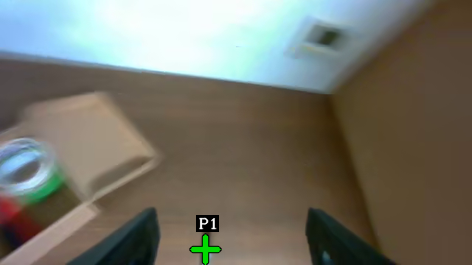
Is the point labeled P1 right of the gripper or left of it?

Left.

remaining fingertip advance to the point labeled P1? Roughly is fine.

Around 11 in.

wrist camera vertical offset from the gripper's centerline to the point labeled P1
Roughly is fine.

Down by 14 in.

